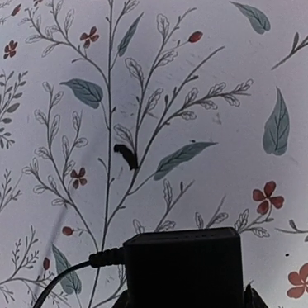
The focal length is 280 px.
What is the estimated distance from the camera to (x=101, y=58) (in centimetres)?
16.1

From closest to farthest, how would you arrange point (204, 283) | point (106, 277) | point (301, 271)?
1. point (204, 283)
2. point (301, 271)
3. point (106, 277)

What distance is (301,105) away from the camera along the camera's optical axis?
0.119m

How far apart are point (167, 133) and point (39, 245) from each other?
0.110 meters

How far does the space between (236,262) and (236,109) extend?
80mm

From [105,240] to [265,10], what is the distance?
15.2 centimetres

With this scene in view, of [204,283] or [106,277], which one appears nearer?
[204,283]

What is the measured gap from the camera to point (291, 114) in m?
0.120

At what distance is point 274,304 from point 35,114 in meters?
0.179

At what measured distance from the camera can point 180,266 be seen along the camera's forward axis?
0.074m

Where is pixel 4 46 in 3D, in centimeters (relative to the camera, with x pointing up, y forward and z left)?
(8.7, 19.9, 12.4)

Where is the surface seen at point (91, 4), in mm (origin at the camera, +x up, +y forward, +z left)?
(100, 169, 44)

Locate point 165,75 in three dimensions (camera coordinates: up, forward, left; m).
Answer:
(0.041, 0.145, -0.006)

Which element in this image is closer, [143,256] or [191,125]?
[143,256]

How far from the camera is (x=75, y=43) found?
6.68 inches

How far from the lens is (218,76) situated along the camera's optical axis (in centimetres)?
13.5

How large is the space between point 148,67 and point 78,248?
0.110 metres

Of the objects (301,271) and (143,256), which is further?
(301,271)

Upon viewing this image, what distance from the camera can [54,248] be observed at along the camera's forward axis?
16.2 centimetres

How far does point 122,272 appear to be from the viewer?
0.474ft

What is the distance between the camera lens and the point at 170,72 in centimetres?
14.4

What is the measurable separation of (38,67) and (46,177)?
0.076m

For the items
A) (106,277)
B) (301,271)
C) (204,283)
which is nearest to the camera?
(204,283)
